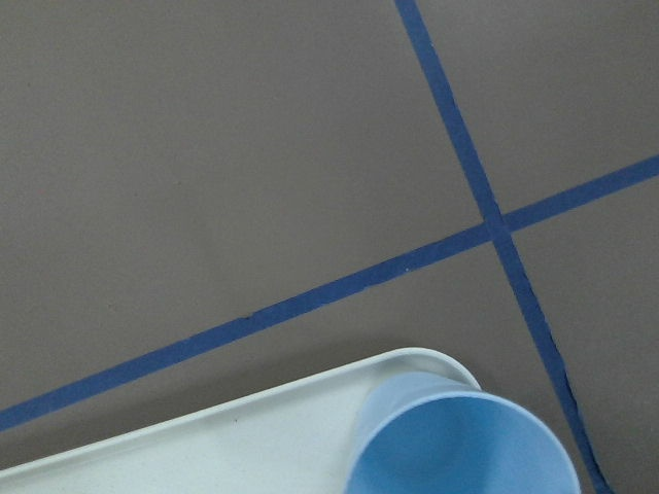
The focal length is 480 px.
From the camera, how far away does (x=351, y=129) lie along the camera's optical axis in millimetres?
247

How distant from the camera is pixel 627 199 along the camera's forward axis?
0.245 meters

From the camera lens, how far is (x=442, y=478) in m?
0.232

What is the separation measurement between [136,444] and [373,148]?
0.618 feet

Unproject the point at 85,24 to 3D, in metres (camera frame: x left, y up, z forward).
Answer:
(0.128, 0.118, 0.250)

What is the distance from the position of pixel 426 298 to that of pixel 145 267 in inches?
5.64

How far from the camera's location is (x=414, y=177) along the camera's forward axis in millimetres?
246

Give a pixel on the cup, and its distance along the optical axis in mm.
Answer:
[458,442], 232 mm

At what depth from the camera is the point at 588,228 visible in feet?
0.800

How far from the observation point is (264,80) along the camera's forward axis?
0.248 m

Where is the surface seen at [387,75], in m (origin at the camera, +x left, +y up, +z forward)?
(-0.030, 0.090, 0.248)

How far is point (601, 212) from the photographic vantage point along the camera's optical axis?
9.61 inches

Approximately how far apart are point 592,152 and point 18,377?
31.4cm

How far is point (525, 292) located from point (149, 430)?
19.7 cm

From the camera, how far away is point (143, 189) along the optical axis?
0.804 feet
